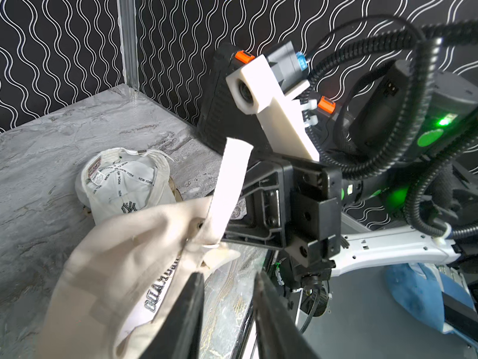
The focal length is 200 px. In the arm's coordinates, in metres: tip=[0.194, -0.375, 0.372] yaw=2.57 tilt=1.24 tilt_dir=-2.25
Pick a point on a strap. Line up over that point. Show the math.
Strap: at (231, 179)
Going straight down, the gripper lands at: (169, 346)
Gap right in the image ≈ -0.002 m
Gap up in the image ≈ 0.051 m
Image right, in the arm's axes = (cos(yaw), sin(yaw)) = (cos(2.57), sin(2.57)) = (-0.841, 0.541)
Image up, in the arm's axes = (-sin(yaw), cos(yaw)) = (-0.541, -0.841)
Move = gap right × image right + gap up × image up = -0.002 × (-0.841, 0.541) + 0.051 × (-0.541, -0.841) = (-0.026, -0.044) m
Target = tip + move = (0.194, -0.375) + (-0.026, -0.044) = (0.168, -0.419) m
Distance to move = √((-0.026)² + (-0.044)²) = 0.051 m
Lined up already (within 0.02 m)? 0.051 ≥ 0.02, so no
